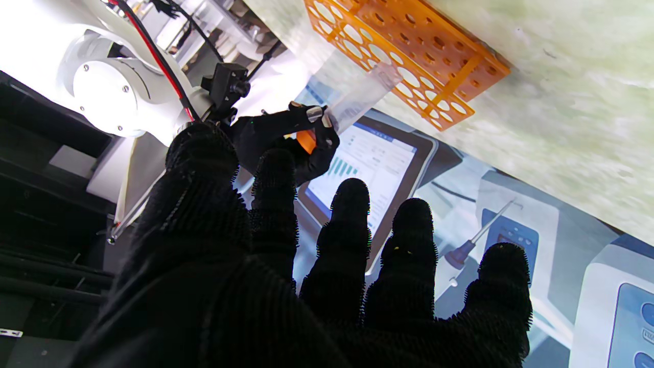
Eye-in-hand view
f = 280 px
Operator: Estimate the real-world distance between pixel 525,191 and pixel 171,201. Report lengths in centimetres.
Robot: about 67.6 cm
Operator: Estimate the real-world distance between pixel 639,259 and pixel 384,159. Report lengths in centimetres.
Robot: about 54.0 cm
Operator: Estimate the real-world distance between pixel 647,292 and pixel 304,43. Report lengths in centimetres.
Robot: about 78.6 cm
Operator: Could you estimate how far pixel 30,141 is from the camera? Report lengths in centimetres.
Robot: about 325.1 cm
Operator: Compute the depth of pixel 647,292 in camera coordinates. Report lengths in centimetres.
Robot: about 40.6 cm
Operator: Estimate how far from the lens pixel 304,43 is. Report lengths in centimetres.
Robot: about 68.5 cm
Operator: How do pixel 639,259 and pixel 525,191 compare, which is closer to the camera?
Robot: pixel 639,259
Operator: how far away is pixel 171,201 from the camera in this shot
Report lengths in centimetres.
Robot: about 7.1 cm
